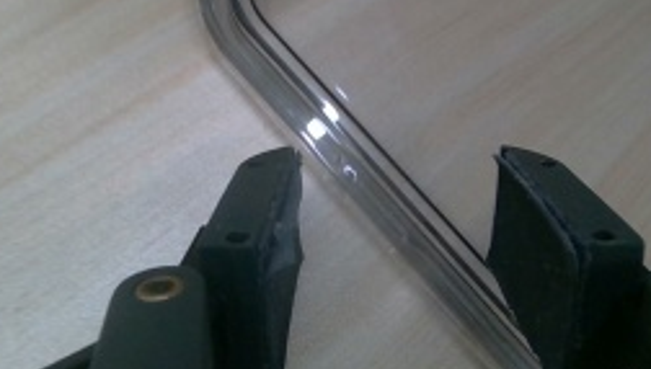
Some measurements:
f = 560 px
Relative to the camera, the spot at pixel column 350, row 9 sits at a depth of 149 mm.
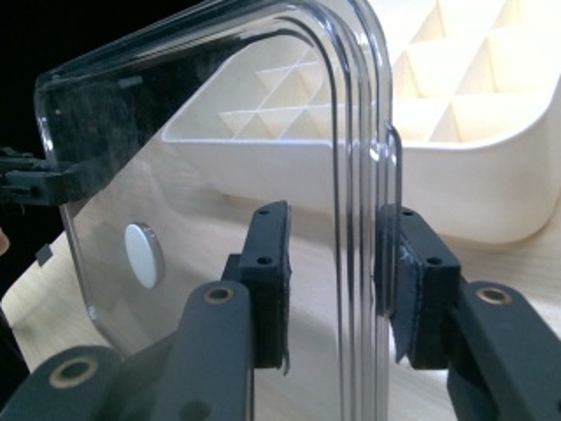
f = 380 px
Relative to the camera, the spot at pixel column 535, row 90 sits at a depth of 239 mm.
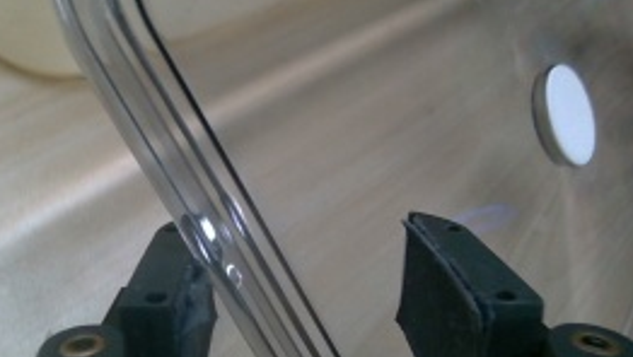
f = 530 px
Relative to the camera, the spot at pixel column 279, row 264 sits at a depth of 151 mm.
